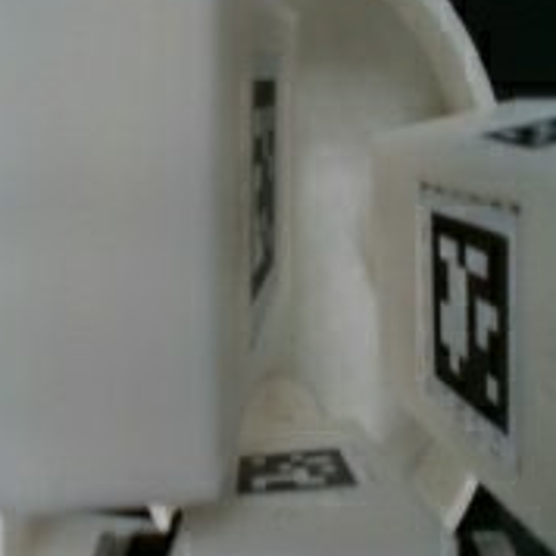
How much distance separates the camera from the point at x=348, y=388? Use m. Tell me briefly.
The distance between the lens and the point at x=348, y=388 is 0.147 meters.
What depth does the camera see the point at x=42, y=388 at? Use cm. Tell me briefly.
The estimated depth of the point at x=42, y=388 from the camera is 6.0 centimeters.
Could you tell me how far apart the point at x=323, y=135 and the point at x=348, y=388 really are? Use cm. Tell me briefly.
Measured point to point, the point at x=323, y=135 and the point at x=348, y=388 are 4.3 centimeters apart.
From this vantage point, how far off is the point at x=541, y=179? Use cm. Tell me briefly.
The camera sees the point at x=541, y=179 at a depth of 7.0 centimeters.
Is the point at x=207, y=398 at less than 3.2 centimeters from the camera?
No
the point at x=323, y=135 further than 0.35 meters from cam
No
